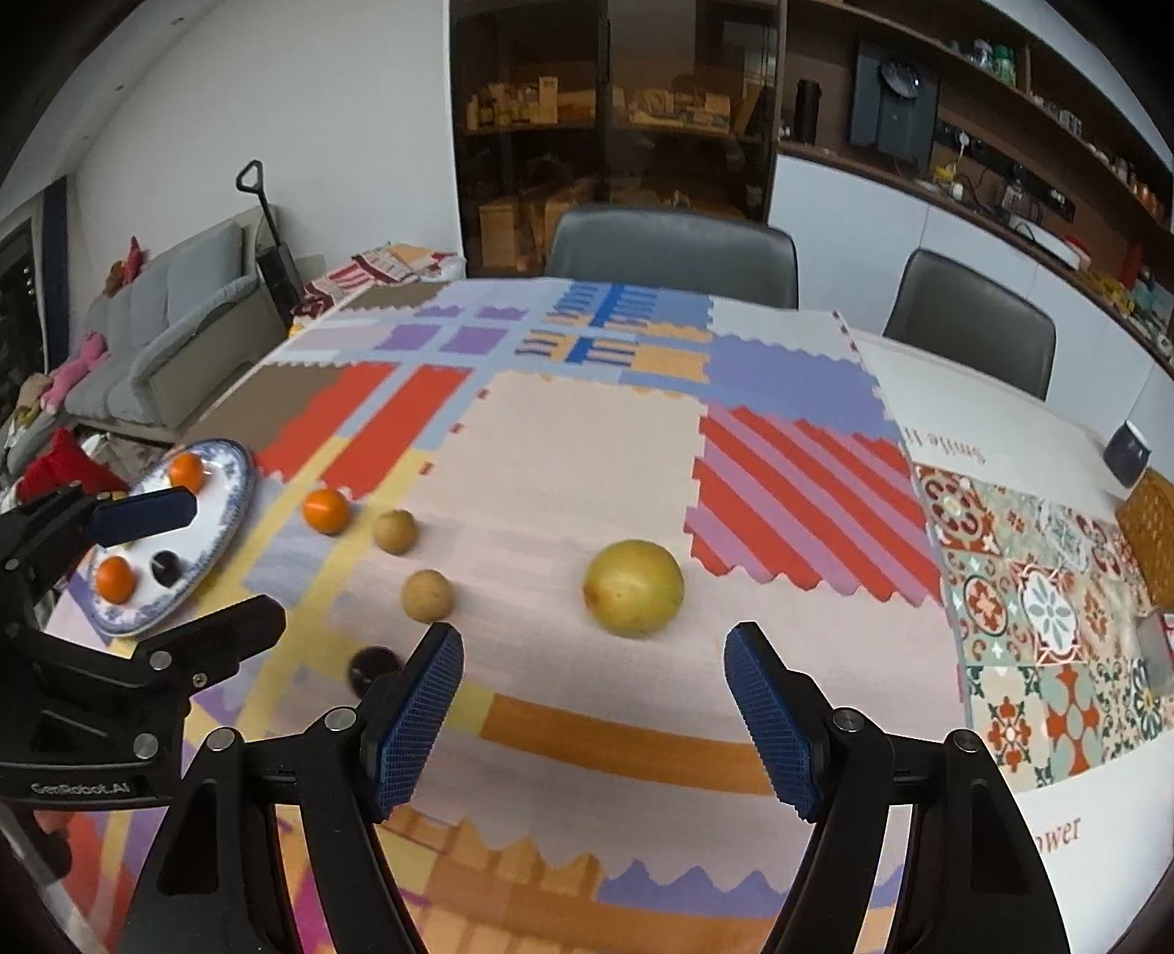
Compare the depth of the bright patchwork cloth and the dark cabinet. Which is farther?
the dark cabinet
Say the depth of the big yellow fruit.
about 198 millimeters
I'm about to grab the big yellow fruit. How wide is it?
about 47 millimeters
The bright patchwork cloth at x=573, y=456 from the dark cabinet at x=610, y=125, distance?
about 1047 millimeters
